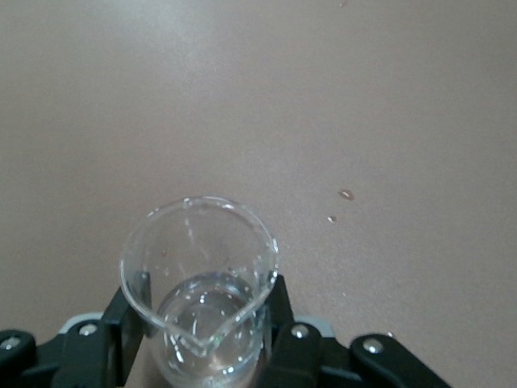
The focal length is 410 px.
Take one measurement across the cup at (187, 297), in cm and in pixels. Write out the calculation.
True span: about 4.8 cm
Opposite edges: (126, 297), (265, 297)
Span in the image = 265 - 126 = 139 px
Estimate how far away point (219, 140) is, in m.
0.238
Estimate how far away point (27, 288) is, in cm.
20.0
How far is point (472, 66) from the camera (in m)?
0.234
